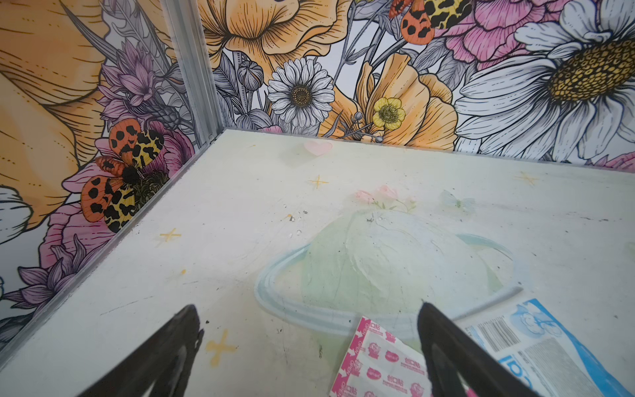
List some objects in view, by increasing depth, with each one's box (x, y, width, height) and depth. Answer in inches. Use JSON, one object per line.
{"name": "pink patterned packet", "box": [329, 317, 102, 80], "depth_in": 6.6}
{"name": "blue and white packet", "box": [457, 299, 176, 98], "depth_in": 7.1}

